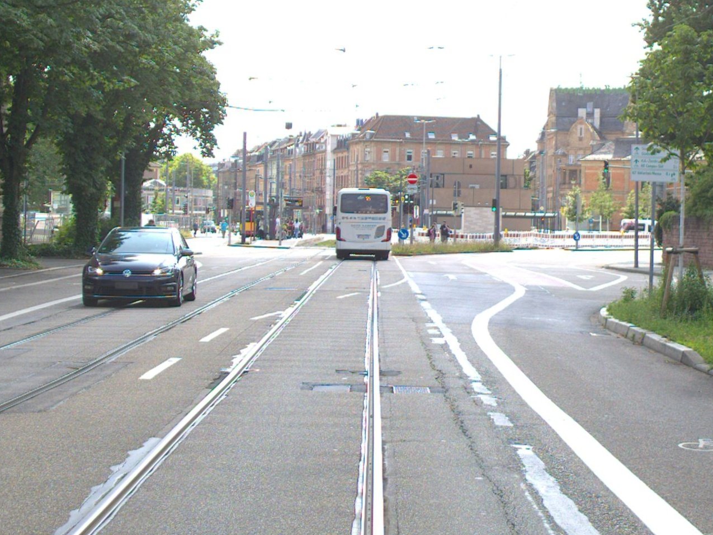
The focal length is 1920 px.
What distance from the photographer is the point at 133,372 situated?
1963 cm

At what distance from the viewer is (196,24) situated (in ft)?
240

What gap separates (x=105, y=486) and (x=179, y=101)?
212 feet

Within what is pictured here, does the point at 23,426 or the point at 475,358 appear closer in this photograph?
the point at 23,426

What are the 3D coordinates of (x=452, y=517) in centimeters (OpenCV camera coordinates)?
(51, 133, 1028)

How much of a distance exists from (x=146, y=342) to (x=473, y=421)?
32.0ft

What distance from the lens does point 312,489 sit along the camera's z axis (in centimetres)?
1114

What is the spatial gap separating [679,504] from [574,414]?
5464 millimetres

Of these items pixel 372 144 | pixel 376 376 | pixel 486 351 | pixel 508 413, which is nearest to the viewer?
pixel 508 413

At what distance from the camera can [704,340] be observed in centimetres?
2587

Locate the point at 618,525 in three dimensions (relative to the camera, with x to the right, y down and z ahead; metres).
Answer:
(1.38, 1.35, 10.08)

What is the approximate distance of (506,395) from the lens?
17983 mm

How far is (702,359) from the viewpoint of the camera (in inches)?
950

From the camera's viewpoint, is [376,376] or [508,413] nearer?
[508,413]

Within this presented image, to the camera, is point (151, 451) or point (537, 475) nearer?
point (537, 475)

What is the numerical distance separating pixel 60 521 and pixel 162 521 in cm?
52

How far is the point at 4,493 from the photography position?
1083cm

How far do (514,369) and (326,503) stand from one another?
10648 millimetres

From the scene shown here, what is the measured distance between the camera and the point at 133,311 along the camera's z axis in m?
31.8

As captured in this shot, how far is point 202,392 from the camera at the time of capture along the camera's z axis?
17623 mm

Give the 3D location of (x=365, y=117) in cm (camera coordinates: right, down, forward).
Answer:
(36, -604, 7784)

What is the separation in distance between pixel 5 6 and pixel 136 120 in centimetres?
3662

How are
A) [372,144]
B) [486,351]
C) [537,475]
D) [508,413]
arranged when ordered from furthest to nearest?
[372,144] > [486,351] > [508,413] > [537,475]
